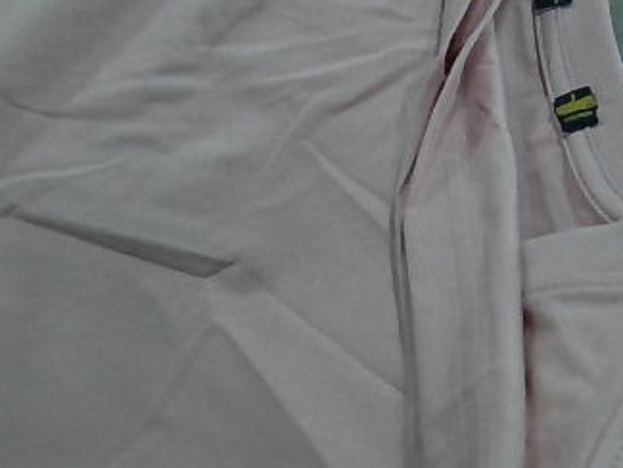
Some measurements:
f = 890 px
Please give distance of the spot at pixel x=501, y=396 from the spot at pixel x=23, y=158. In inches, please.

6.7 inches

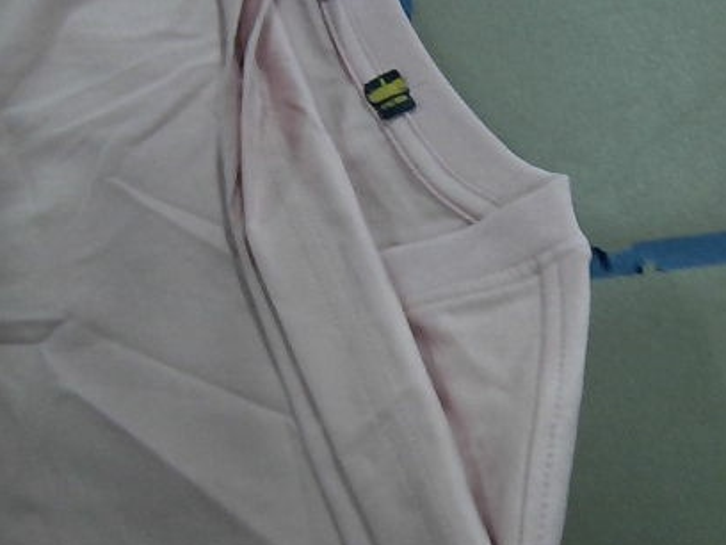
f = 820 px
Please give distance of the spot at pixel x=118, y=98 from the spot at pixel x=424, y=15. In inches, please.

4.2 inches

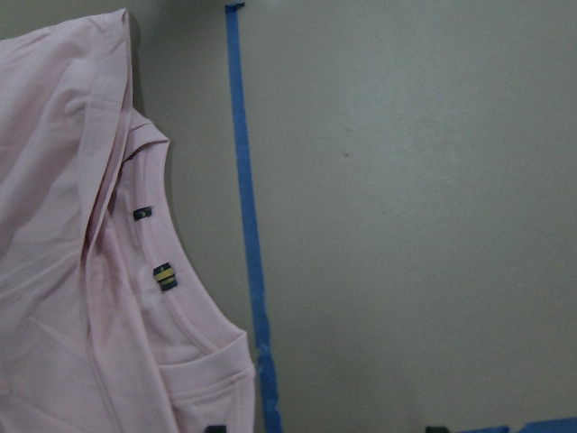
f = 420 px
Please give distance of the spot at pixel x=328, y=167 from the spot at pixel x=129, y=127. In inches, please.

6.1 inches

